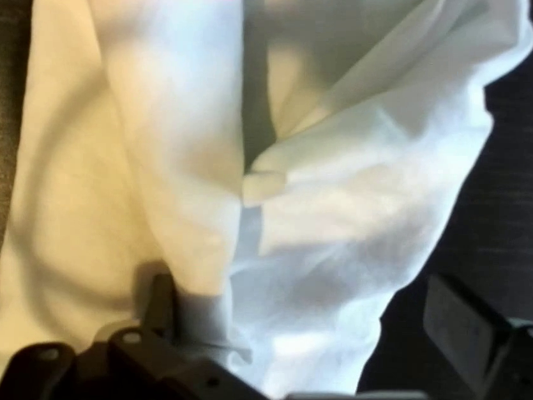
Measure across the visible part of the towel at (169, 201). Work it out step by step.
Physical size ≈ 15.4 cm
Opposite edges: (11, 201), (455, 201)
Size in pixels = 455 - 11 = 444 px
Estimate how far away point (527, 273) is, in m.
0.211
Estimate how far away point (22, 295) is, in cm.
17.0
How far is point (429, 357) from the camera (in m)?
0.217
